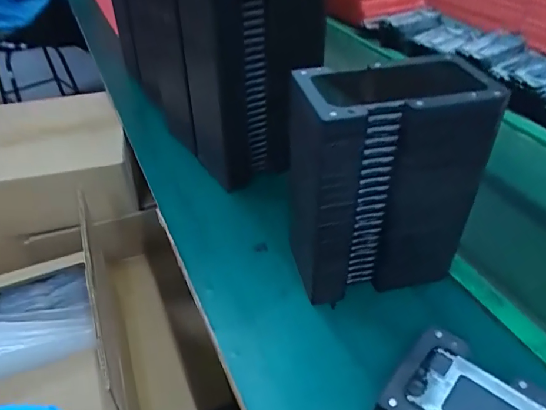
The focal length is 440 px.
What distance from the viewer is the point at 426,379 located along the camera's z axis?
41.3cm

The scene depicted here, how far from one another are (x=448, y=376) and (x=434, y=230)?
0.166 meters

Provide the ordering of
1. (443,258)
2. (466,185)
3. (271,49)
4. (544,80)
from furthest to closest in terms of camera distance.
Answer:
1. (544,80)
2. (271,49)
3. (443,258)
4. (466,185)

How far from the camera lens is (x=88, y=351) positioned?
65.1 cm

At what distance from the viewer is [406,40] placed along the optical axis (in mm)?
1187

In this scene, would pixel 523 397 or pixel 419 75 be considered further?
pixel 419 75

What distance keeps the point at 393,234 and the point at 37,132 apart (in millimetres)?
790

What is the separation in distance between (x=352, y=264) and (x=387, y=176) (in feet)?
0.422

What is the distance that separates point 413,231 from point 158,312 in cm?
69.1

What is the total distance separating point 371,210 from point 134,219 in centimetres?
60.4

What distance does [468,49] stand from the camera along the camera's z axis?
1.000m

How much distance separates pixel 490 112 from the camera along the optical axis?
1.361ft

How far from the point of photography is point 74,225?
0.888 m

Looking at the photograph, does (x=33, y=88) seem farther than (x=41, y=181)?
Yes

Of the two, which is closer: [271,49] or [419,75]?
[419,75]

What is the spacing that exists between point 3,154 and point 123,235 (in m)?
0.294

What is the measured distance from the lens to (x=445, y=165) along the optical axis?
0.450 metres

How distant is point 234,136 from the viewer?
88.1cm

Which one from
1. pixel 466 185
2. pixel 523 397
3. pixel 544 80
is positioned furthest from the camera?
pixel 544 80

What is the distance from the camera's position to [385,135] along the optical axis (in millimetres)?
422

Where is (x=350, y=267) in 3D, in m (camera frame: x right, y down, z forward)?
(0.096, 0.077, 0.536)

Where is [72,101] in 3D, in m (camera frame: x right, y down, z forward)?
(-0.493, -0.255, 1.072)

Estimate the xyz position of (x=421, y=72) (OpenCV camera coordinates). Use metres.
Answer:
(0.165, -0.147, 0.484)
